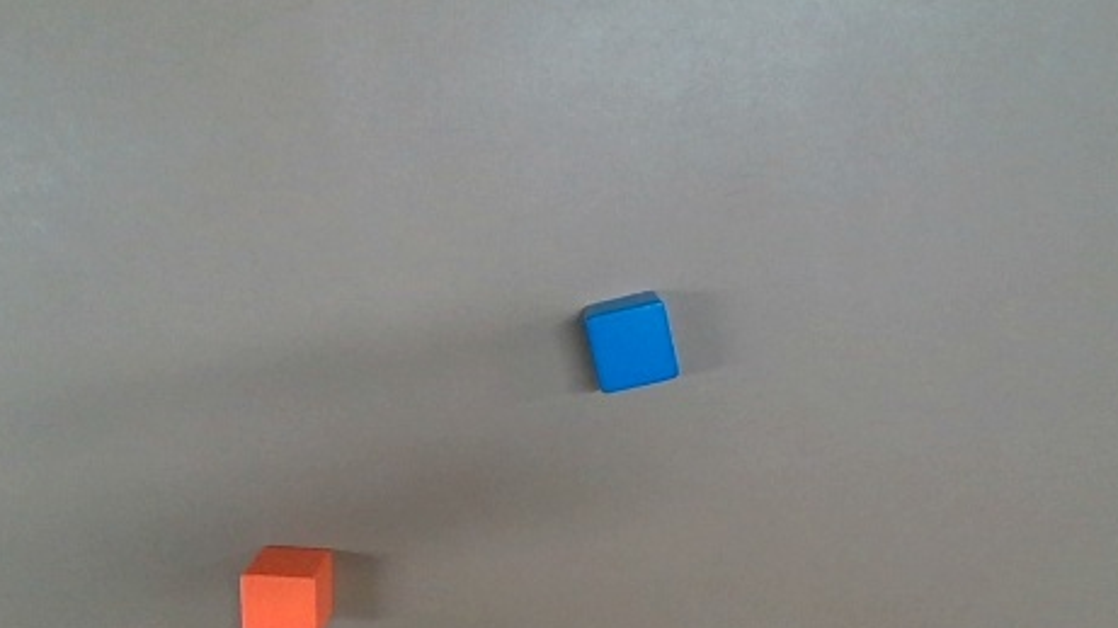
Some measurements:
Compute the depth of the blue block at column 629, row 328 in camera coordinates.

22.6 inches

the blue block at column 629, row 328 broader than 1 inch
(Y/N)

Y

